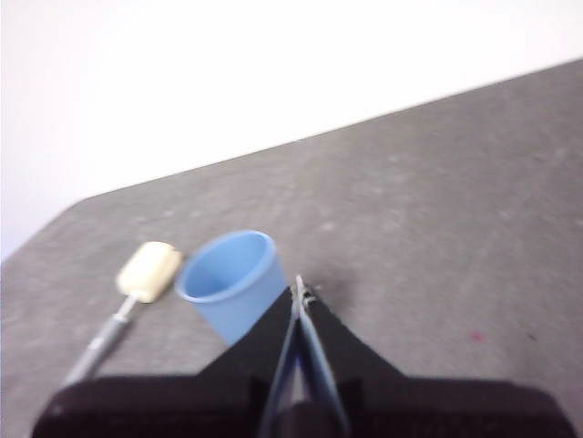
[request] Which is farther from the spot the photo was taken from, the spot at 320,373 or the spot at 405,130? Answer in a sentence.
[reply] It's the spot at 405,130.
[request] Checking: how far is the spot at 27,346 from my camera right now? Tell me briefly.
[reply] Around 534 mm.
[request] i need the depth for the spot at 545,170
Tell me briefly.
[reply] Approximately 443 mm.
